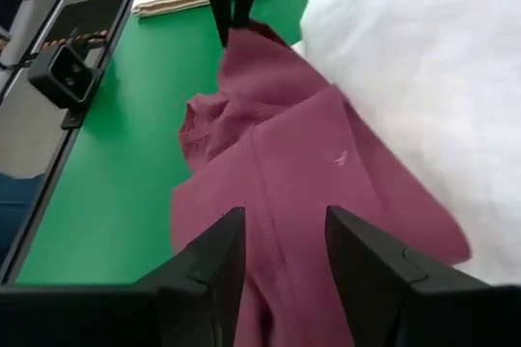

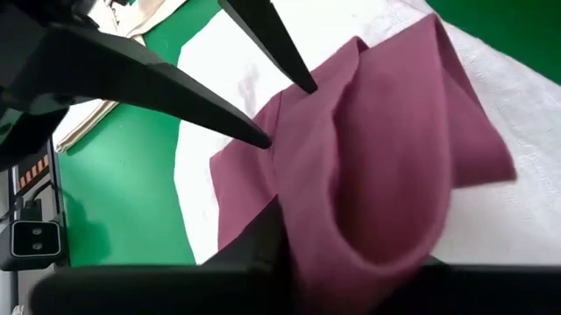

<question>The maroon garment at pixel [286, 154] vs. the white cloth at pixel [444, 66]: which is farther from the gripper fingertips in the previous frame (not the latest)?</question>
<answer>the white cloth</answer>
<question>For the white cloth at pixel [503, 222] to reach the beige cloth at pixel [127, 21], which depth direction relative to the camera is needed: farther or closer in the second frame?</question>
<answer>farther</answer>
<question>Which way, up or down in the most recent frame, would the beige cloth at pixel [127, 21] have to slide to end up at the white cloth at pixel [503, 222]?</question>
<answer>down</answer>
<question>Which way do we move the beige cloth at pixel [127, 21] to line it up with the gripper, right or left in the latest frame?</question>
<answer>right</answer>
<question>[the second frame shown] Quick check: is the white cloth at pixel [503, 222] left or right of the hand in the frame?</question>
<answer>right</answer>
